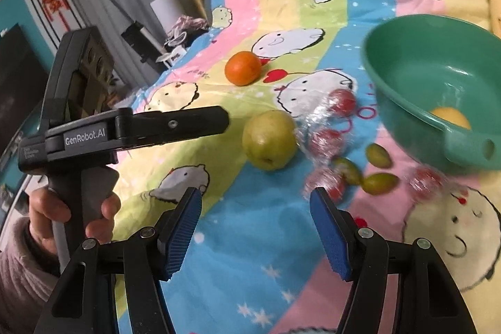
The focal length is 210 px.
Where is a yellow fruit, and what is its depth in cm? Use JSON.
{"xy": [269, 143], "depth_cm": 18.8}
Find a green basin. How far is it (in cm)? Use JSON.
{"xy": [422, 63], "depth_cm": 20.8}
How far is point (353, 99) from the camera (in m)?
0.214
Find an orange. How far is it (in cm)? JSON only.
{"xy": [242, 69], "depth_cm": 33.8}
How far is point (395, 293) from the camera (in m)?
0.090
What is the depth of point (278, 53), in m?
0.402
